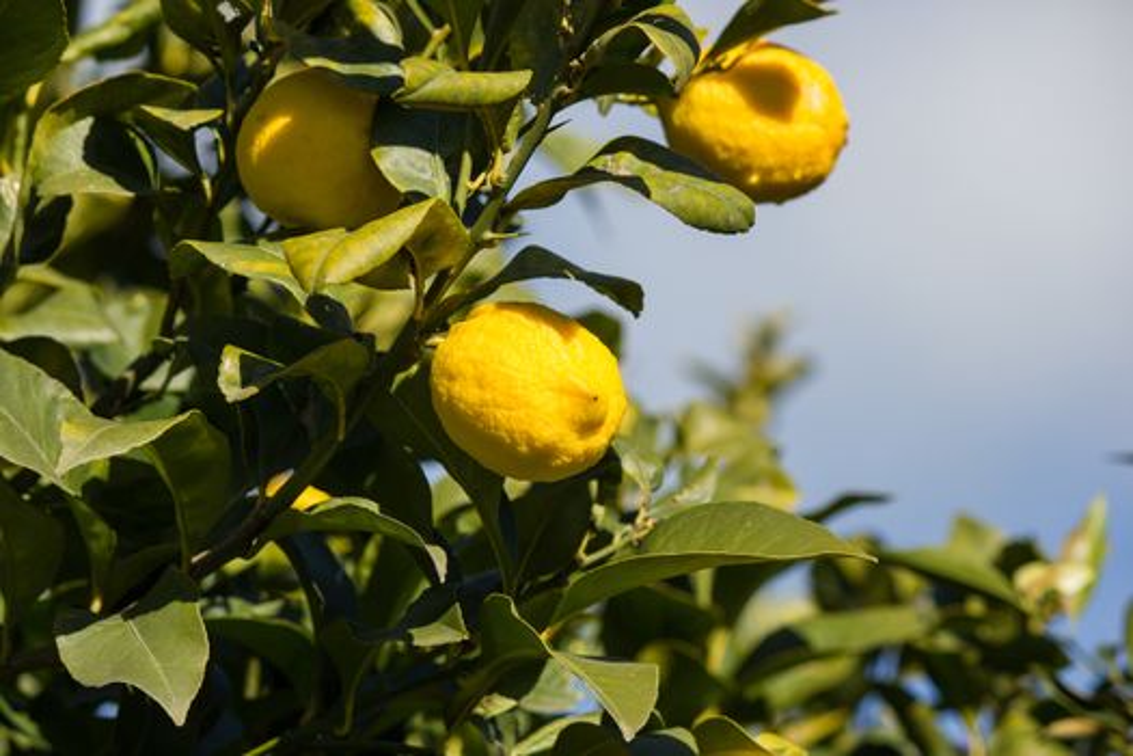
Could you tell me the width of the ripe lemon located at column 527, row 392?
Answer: 2.4 inches
